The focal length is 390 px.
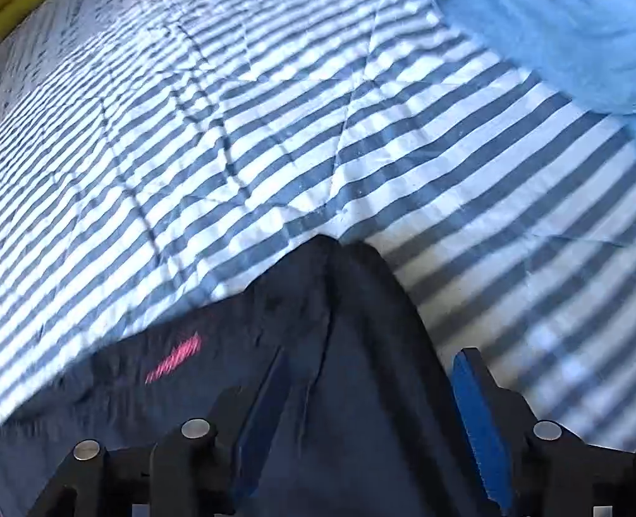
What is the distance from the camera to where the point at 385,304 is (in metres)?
0.201

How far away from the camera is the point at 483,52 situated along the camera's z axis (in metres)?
0.258

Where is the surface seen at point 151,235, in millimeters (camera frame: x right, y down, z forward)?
(-133, -18, 291)

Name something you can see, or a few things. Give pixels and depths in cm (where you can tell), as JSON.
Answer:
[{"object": "striped bed", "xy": [256, 123], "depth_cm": 29.8}, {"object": "light blue garment", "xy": [623, 28]}]

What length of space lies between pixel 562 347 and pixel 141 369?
0.858 feet

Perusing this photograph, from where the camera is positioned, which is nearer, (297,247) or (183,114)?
(297,247)

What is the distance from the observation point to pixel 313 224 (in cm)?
25.5

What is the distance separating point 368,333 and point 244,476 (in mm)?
137

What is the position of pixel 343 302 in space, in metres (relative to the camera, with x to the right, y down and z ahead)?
(0.014, 0.024, 0.209)

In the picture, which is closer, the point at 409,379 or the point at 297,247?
the point at 409,379

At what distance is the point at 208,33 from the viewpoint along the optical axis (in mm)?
368

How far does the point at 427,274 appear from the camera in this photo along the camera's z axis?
215 millimetres

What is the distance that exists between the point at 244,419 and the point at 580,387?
7.16 inches

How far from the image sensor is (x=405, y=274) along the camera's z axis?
0.715 feet

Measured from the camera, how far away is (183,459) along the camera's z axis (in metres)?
0.065

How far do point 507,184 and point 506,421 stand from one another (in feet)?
0.623

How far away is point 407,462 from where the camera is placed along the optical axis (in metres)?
0.165

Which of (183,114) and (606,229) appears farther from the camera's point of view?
(183,114)
